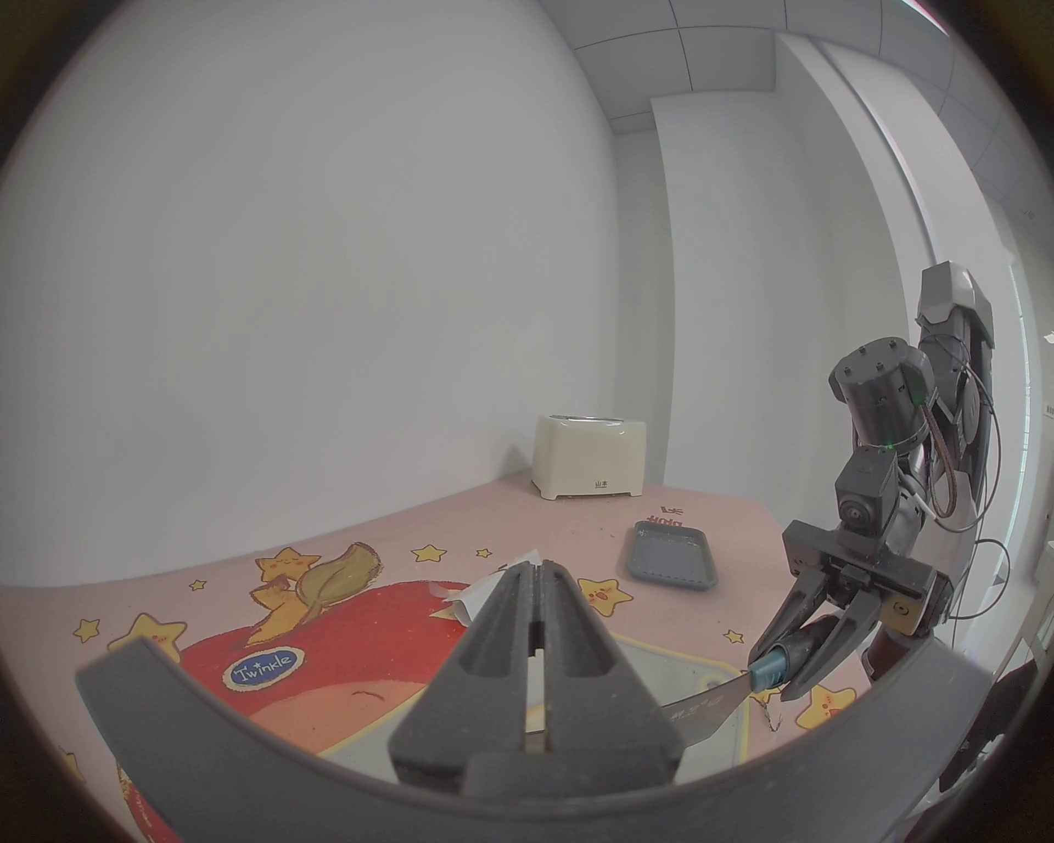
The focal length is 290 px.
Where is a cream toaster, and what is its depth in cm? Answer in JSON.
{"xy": [583, 455], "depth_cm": 54.7}
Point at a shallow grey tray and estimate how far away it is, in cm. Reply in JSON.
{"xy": [667, 554], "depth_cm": 33.6}
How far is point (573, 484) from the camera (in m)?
0.55
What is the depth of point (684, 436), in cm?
123.6
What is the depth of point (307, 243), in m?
0.27
